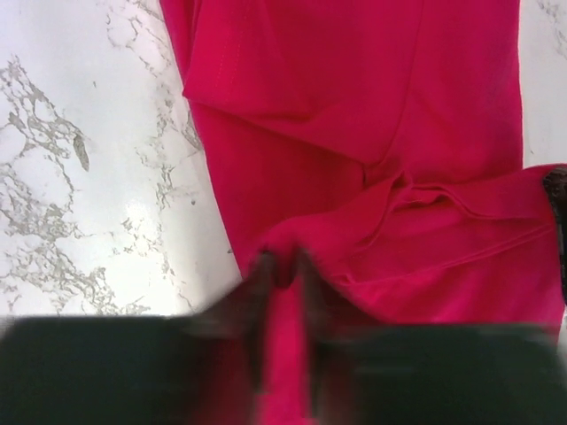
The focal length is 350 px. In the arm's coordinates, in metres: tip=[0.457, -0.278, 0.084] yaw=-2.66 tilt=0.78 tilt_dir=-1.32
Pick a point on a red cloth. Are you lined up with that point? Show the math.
Red cloth: at (354, 106)
Spot straight below the gripper: (266, 235)
Offset right in the image ≈ 0.051 m
Offset up in the image ≈ 0.072 m
Image right, in the arm's axes = (cos(yaw), sin(yaw)) = (cos(-2.66), sin(-2.66)) = (-0.886, -0.463)
Image up, in the arm's axes = (-sin(yaw), cos(yaw)) = (0.463, -0.886)
Move = offset right × image right + offset up × image up = 0.051 × (-0.886, -0.463) + 0.072 × (0.463, -0.886) = (-0.012, -0.087) m
Goal = tip + move = (0.457, -0.278) + (-0.012, -0.087) = (0.445, -0.365) m
Distance to move = √((-0.012)² + (-0.087)²) = 0.088 m
Lined up (within 0.02 m)? 0.088 ≥ 0.02, so no
